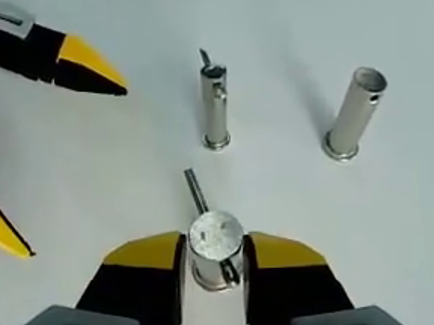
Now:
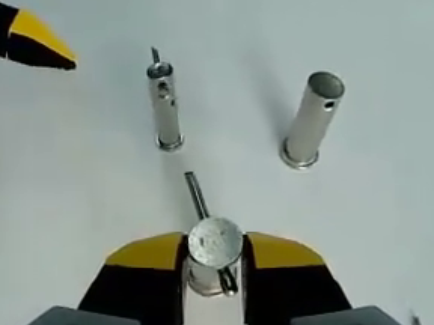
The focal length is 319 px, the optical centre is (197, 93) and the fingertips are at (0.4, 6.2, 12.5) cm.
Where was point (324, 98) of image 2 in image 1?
[369, 92]
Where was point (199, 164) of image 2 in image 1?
[247, 162]
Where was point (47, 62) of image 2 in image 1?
[97, 88]
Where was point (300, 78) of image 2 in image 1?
[343, 75]
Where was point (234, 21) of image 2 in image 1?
[264, 22]
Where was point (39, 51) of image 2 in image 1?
[89, 78]
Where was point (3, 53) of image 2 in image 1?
[50, 79]
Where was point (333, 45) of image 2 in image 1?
[356, 42]
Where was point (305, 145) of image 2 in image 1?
[347, 137]
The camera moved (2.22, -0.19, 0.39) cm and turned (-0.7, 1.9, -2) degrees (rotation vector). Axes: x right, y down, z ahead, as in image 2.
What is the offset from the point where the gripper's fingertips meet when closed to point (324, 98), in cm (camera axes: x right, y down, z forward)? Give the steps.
In image 1: (369, 92)
Lens distortion: too large to triangulate
Depth: about 14.7 cm
Right of the camera: about 6.2 cm
Down from the camera: about 0.2 cm
From the fingertips = (right, down, depth) - fingertips = (6.2, 0.2, 14.7) - (0.4, 6.2, 12.5) = (5.8, -6.0, 2.2) cm
Between the fingers? no
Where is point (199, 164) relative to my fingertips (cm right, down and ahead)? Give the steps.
In image 1: (247, 162)
Lens distortion: small
Without the rotation = (247, 162) rotated by (0.7, -1.9, 2) degrees = (234, 159)
Disparity in x = 234 - 199 = 35 px
Pixels from centre = 234 - 197 = 37 px
Depth = (focal length * move right - pixels from centre * move ahead) / disparity = (319 * 2.22 - 37 * 0.39) / 35 = (708.18 - 14.43) / 35 = 693.75 / 35 = 19.8 cm
Right of the camera = (x - centre x) * depth / focal length = (199 - 197) * 19.8 / 319 = 0.1 cm
Down from the camera = (y - centre y) * depth / focal length = (164 - 93) * 19.8 / 319 = 4.4 cm
From the fingertips = (right, down, depth) - fingertips = (0.1, 4.4, 19.8) - (0.4, 6.2, 12.5) = (-0.3, -1.8, 7.3) cm
Between the fingers? no
